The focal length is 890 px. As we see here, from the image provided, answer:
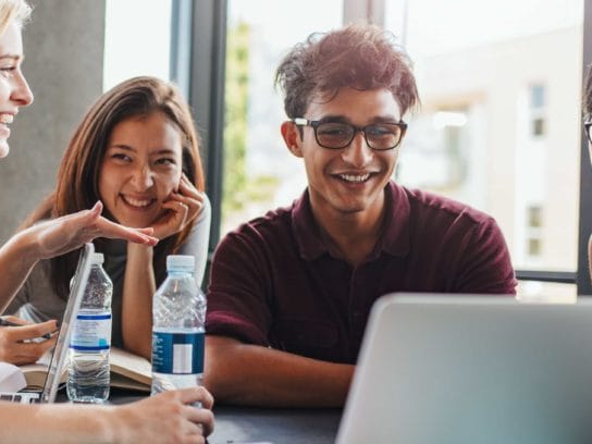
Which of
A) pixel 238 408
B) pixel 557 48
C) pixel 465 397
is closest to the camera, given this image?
pixel 465 397

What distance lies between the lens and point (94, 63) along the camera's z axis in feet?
11.9

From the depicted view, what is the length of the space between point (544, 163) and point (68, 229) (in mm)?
13844

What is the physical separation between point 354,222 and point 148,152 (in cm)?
65

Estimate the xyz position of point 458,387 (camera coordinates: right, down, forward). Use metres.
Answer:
(0.16, 0.16, 0.90)

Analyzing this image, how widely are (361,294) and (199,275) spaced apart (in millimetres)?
722

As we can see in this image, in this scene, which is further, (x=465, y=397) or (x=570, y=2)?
(x=570, y=2)

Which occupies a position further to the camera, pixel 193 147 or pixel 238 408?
pixel 193 147

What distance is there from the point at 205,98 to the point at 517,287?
1905 mm

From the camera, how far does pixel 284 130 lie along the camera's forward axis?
1.98 meters

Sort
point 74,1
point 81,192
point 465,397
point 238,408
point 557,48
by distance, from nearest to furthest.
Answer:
1. point 465,397
2. point 238,408
3. point 81,192
4. point 74,1
5. point 557,48

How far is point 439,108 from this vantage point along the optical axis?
17.0 meters

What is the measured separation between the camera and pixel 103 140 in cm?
232

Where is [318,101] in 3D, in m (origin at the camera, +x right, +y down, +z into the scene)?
(0.05, -0.25, 1.88)

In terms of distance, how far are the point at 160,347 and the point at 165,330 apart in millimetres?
29

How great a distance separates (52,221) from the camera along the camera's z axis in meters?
1.59

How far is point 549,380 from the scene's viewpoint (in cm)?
94

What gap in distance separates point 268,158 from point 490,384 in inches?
201

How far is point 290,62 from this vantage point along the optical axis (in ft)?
6.50

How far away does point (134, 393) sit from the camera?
1.60 metres

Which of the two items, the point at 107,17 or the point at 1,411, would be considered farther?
the point at 107,17

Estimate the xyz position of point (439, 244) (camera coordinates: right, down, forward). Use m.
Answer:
(0.30, 0.05, 1.90)

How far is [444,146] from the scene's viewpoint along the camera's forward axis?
623 inches
